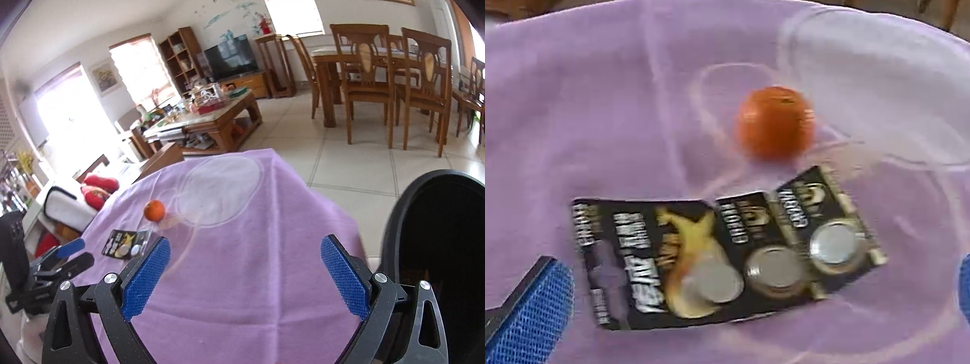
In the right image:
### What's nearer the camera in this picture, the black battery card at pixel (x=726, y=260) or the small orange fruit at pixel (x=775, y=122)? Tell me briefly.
The black battery card is nearer the lens.

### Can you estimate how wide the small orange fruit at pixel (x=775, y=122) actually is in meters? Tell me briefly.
That'd be about 0.040 m.

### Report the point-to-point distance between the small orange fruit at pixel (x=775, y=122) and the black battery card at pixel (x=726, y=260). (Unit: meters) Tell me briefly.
It comes to 0.070 m.

